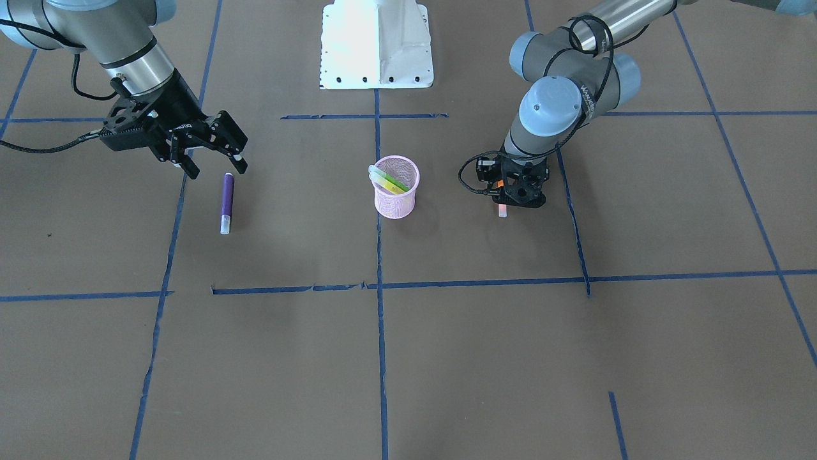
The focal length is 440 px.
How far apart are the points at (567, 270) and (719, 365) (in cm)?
31.1
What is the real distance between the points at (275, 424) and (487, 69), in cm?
89.2
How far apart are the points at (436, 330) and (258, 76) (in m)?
0.711
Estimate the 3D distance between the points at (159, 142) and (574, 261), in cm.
76.4
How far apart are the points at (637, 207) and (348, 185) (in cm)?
61.1
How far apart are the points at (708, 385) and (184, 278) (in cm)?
97.2
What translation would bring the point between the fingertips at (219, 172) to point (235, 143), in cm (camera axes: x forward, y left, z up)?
-7.0, -5.3, 3.4
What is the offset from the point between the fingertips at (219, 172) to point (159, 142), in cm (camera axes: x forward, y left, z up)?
-4.5, 7.4, 4.0
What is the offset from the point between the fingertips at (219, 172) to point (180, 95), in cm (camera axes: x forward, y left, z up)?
-12.5, -0.1, 8.7
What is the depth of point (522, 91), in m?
1.048
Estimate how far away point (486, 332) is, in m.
0.809
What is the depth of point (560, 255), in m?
0.879
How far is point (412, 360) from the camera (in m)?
0.782
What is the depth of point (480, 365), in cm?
78.3
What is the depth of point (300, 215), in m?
0.888
